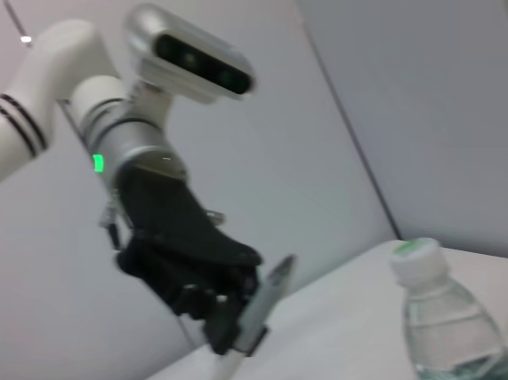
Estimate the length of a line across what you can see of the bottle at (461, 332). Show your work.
Real span ~ 5.5 cm
Edges: (410, 357), (491, 319)
Span in pixels = sqrt((491 - 410)**2 + (357 - 319)**2) = 89 px
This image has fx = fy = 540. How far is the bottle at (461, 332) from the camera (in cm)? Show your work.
Depth = focal length * real span / span in pixels = 540 * 5.5 / 89 = 33.4 cm
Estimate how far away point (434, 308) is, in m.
0.337
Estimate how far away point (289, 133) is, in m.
0.873
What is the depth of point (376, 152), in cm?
86.2
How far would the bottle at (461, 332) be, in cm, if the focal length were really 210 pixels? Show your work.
Depth = focal length * real span / span in pixels = 210 * 5.5 / 89 = 13.0 cm
